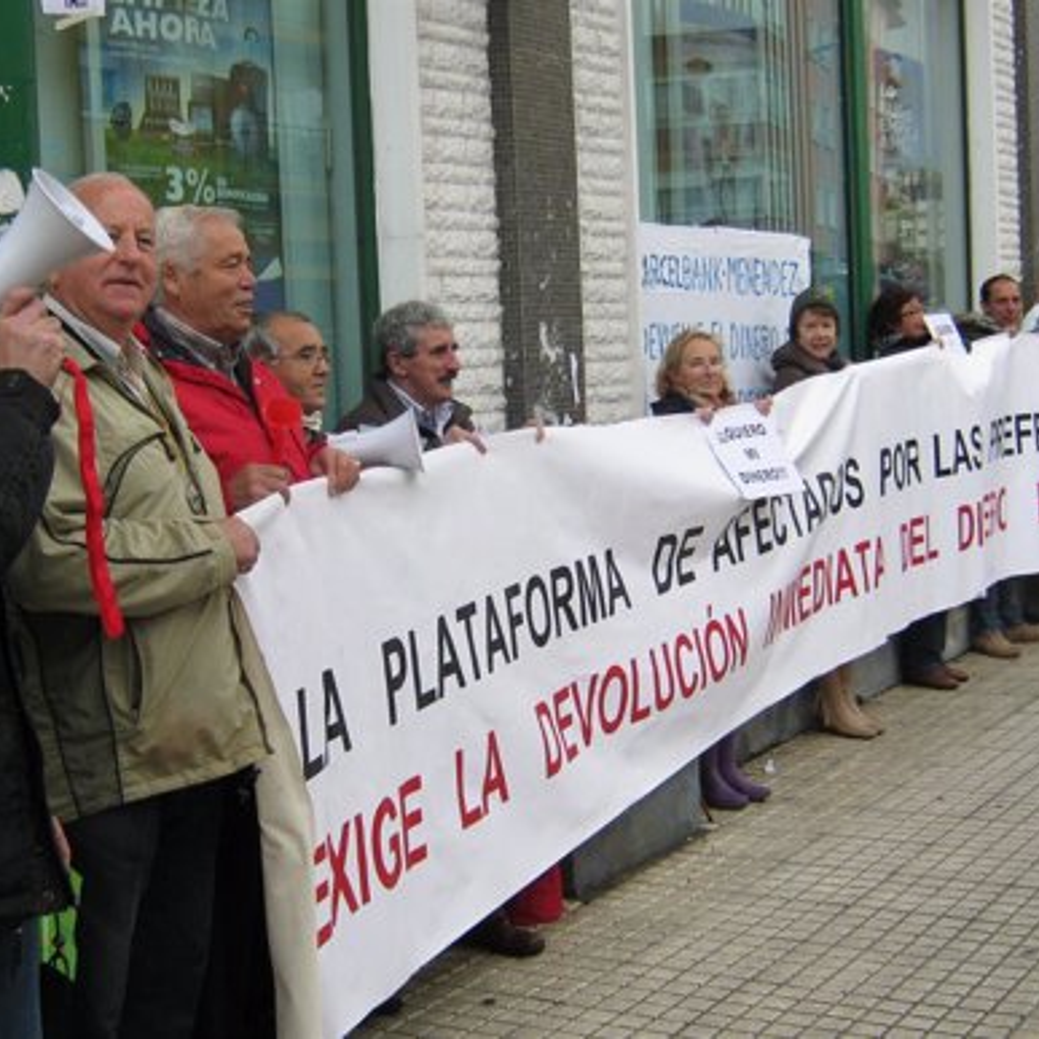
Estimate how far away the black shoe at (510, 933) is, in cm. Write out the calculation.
Edges: (475, 926), (545, 949)
Physical size across the line of sight ~ 20.0 cm
Size in the image = sqrt((545 - 475)**2 + (949 - 926)**2) = 74 px
Focal length ~ 2010 px
Distance = focal length * physical size / size in the image = 2010 * 20.0 / 74 = 543.2 cm
